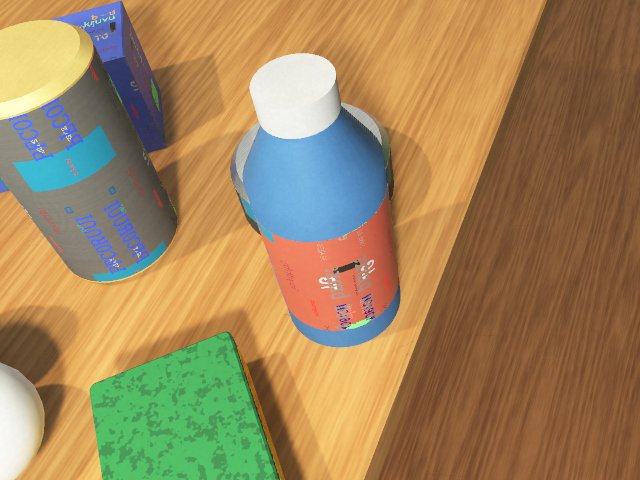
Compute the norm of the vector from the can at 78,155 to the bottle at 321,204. Roughly 12.1 cm.
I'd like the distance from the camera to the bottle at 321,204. Roughly 24.3 cm.
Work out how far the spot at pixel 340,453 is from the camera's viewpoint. Roughly 28.4 cm.
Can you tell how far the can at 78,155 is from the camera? Roughly 29.6 cm.
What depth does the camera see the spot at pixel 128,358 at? Roughly 33.1 cm.
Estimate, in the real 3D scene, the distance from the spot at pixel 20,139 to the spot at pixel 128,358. Roughly 11.6 cm.
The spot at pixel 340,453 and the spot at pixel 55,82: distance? Roughly 19.2 cm.
